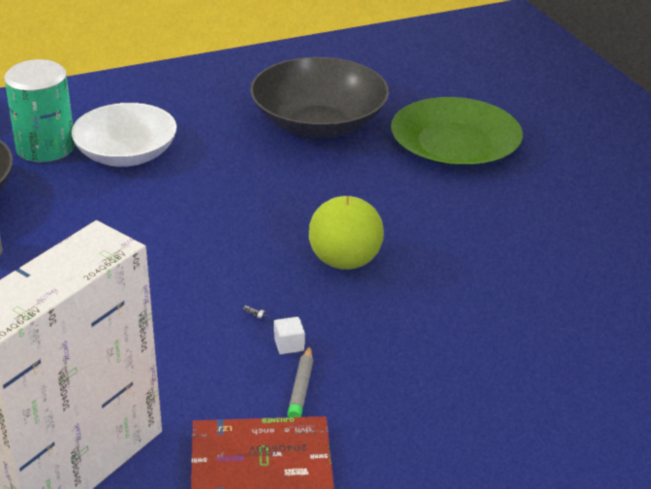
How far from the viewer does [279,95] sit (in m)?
1.512

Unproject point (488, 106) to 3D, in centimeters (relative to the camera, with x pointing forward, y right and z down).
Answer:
(149.6, 21.6, -18.3)

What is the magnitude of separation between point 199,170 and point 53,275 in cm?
53.5

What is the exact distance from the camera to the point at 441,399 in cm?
108.0

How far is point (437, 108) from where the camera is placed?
1.501m

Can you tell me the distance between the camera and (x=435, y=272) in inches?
48.79

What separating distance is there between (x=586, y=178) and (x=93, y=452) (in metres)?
0.731

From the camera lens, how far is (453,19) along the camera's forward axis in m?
1.753

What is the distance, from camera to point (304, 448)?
1008mm

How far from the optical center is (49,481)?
36.30 inches

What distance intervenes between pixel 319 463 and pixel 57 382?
0.818ft

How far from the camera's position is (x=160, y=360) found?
1113 mm

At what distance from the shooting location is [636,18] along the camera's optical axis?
1.568m

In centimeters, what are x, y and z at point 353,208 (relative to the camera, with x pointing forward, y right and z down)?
(120.3, 2.9, -3.9)

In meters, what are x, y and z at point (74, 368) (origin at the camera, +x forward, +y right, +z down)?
(0.891, -0.201, 0.099)

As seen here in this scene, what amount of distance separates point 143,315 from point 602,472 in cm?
43.0

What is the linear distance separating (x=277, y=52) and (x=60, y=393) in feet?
2.862
